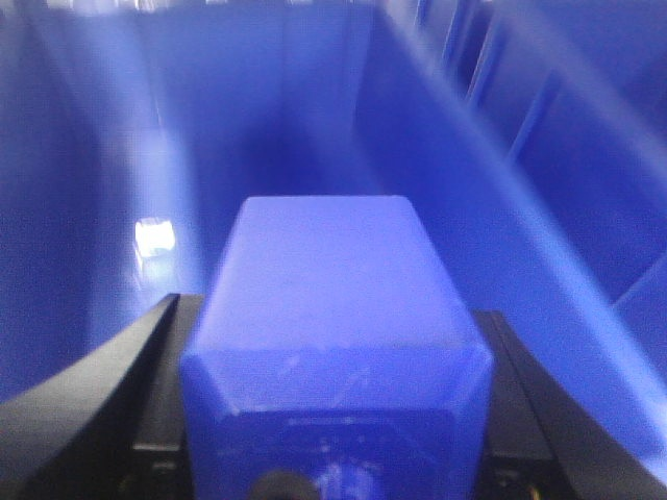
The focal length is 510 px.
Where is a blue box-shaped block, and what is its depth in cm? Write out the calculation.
Pixel: (337, 359)
Edge pixels: (187, 347), (486, 347)
Apparent size = 486 - 187 = 299 px
Real size ~ 4.3 cm
Distance = focal length * real size / apparent size = 510 * 4.3 / 299 = 7.3 cm
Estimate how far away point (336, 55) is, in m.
0.55
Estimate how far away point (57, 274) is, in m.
0.43
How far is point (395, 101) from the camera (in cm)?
48.7
